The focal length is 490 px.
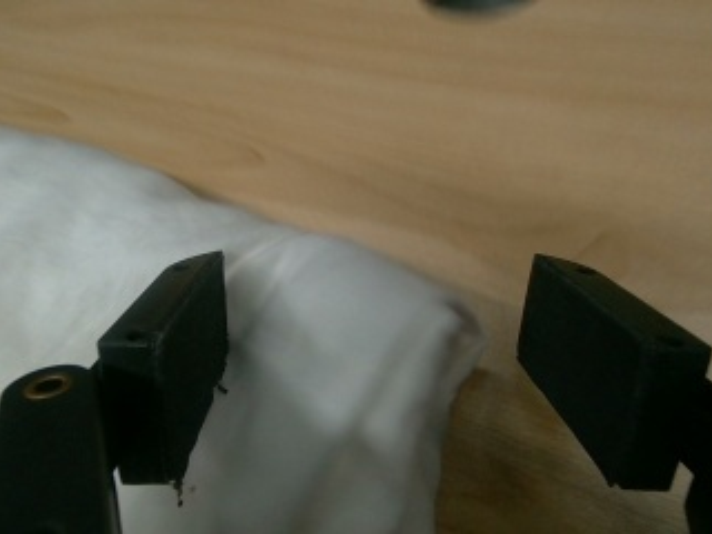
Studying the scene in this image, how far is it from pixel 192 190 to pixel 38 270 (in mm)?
56

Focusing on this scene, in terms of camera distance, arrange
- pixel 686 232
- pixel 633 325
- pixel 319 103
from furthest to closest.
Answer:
pixel 319 103
pixel 686 232
pixel 633 325

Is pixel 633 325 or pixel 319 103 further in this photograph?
pixel 319 103

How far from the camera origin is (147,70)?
0.195 metres

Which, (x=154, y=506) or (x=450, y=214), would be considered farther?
(x=450, y=214)

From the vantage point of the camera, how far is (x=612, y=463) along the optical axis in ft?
0.231

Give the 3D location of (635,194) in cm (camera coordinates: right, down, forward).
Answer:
(7.2, -1.9, 12.8)

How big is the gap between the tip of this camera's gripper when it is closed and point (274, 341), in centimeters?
2.4

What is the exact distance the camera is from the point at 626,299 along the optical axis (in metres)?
0.078

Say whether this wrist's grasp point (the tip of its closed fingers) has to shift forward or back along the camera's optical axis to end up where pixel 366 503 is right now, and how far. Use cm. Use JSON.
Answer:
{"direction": "back", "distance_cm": 2.9}

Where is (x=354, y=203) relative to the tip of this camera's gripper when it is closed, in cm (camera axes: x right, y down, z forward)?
(-0.2, -2.5, 3.1)

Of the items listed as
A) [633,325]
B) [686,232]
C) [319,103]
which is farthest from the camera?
[319,103]

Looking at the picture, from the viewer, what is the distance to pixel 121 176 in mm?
162

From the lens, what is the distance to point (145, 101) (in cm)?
18.6

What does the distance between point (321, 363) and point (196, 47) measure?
160 mm

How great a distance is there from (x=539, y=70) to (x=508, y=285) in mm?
76

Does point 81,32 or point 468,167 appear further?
point 81,32

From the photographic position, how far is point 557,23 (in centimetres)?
16.3

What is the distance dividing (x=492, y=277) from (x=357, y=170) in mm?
53

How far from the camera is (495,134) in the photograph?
146mm

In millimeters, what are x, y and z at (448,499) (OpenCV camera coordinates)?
(18, 47, 99)

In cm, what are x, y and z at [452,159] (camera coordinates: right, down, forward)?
(2.8, -3.2, 14.5)

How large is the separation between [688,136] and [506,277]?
0.064 meters

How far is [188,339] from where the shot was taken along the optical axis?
3.02 inches

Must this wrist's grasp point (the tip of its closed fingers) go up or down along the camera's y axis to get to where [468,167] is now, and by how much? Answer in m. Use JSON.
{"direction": "up", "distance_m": 0.035}

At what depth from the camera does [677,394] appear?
0.066 meters

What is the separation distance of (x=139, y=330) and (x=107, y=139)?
142mm
